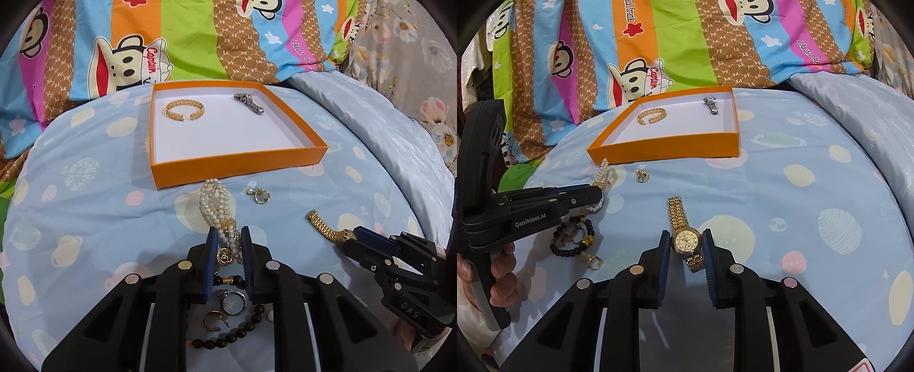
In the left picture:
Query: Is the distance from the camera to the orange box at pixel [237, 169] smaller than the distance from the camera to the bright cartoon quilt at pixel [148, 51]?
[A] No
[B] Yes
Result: B
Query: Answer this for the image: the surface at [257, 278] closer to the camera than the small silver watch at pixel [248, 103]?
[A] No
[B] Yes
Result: B
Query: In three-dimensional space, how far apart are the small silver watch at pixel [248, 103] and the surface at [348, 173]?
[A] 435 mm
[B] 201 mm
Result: B
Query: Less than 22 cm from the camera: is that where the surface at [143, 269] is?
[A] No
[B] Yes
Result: B
